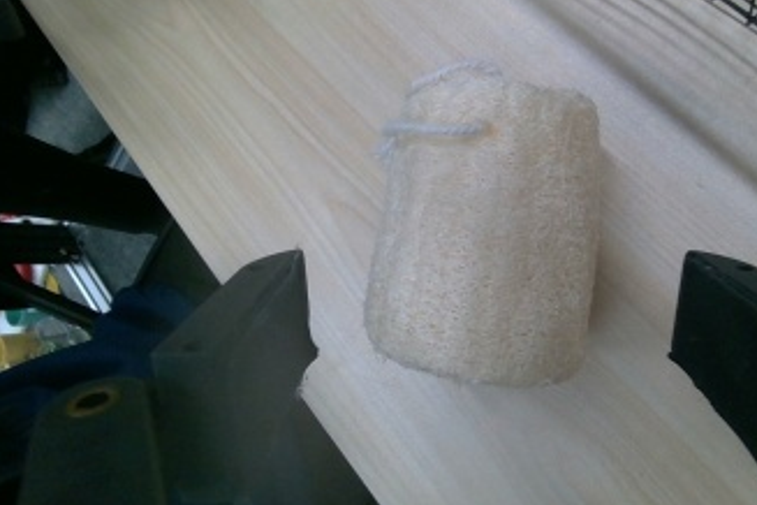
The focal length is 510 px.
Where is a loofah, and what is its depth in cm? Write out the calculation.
Position in the image: (489, 249)
Opposite edges: (469, 380), (506, 77)
Apparent size = √((506 − 469)² + (380 − 77)²) = 305 px
Physical size ≈ 7.6 cm
Depth = focal length × physical size ÷ apparent size = 510 × 7.6 ÷ 305 = 12.7 cm
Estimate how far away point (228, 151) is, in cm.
24.4
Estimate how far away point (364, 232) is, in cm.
21.1
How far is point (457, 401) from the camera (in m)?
0.192
